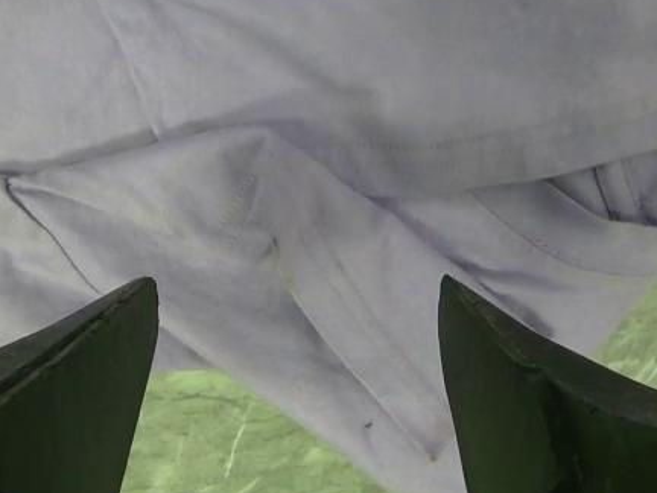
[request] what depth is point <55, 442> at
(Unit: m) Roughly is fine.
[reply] 0.09
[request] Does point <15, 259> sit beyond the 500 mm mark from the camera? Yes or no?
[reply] no
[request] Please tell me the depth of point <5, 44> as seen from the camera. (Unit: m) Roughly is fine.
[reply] 0.18
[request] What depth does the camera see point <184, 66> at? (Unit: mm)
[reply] 192
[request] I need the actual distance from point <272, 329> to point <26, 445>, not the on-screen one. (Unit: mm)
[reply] 149
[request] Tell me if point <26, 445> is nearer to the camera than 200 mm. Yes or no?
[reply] yes
